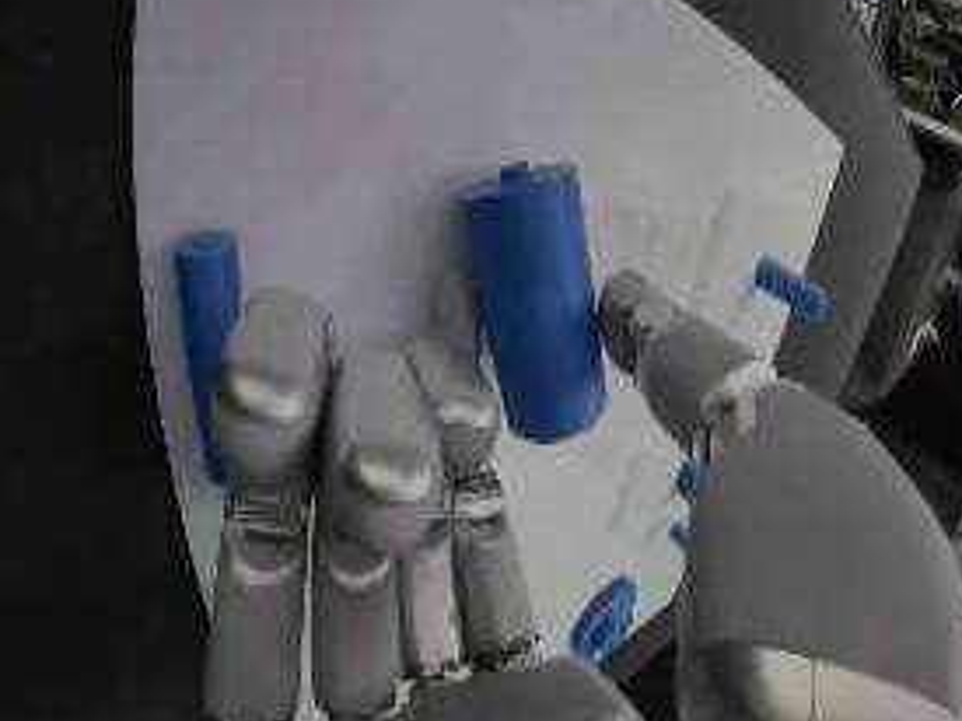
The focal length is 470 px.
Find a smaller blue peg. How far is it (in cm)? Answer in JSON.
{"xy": [208, 306], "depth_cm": 8.2}
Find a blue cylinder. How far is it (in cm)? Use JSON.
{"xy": [540, 292], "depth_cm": 12.3}
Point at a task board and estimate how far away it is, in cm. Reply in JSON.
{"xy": [348, 47], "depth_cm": 9.3}
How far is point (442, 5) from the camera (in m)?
0.102
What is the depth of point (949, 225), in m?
1.033
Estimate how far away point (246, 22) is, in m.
0.077
